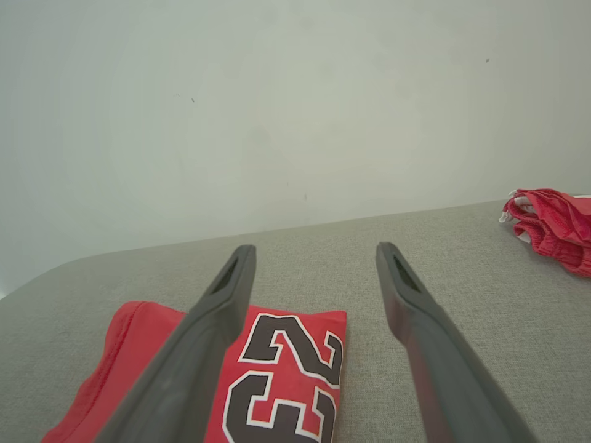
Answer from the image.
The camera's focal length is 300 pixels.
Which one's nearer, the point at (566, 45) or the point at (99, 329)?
The point at (99, 329)
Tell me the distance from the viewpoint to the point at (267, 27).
Around 56.1 cm
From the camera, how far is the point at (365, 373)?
Around 22.6 cm
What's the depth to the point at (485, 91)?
Around 51.8 cm
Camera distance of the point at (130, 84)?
Around 66.6 cm
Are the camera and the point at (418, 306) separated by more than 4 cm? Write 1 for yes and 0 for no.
1
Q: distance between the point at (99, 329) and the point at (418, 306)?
Around 39.8 cm
